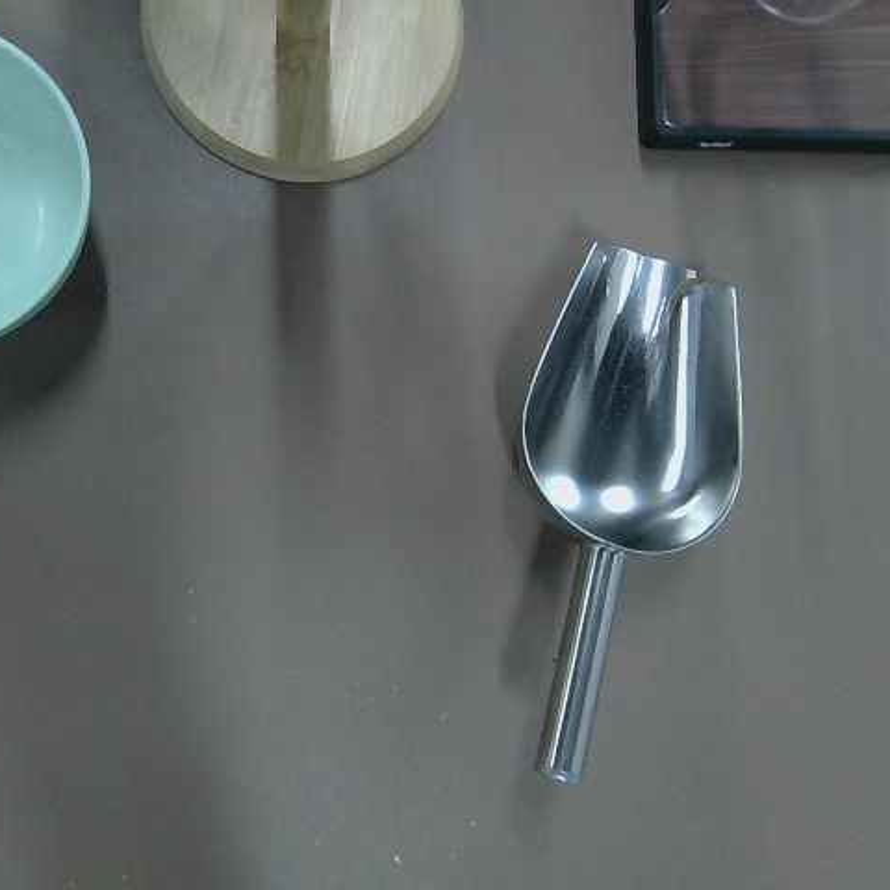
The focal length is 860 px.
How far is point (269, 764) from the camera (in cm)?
37.9
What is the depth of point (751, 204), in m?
0.414
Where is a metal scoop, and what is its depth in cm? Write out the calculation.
Location: (633, 408)
Edges: (551, 512), (725, 512)
Size in the image = 725 - 551 = 174 px
Physical size ≈ 7.3 cm
Depth = focal length × physical size / size in the image = 860 × 7.3 / 174 = 36.1 cm
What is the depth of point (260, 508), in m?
0.387
